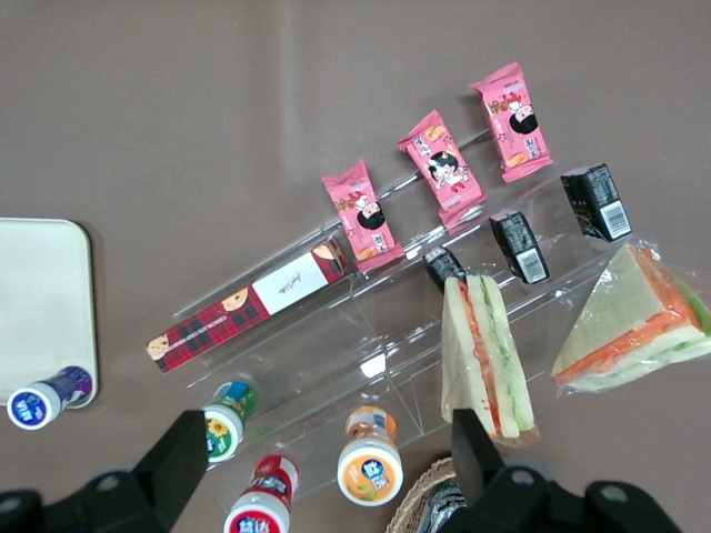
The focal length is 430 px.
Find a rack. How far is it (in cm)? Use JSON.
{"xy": [378, 355], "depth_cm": 57.6}
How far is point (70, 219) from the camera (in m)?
0.57
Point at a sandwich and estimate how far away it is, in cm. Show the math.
Pixel: (633, 322)
Edge pixels: (584, 307), (685, 361)
Size in the image = √((685 - 584)² + (361 - 307)²) = 115 px
Real size ≈ 9.2 cm
Depth = focal length × real size / size in the image = 430 × 9.2 / 115 = 34.4 cm
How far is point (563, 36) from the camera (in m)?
0.52
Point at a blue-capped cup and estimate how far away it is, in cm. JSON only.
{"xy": [44, 400], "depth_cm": 51.9}
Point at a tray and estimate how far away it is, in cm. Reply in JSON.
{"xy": [44, 300], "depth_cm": 58.7}
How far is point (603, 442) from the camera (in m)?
0.58
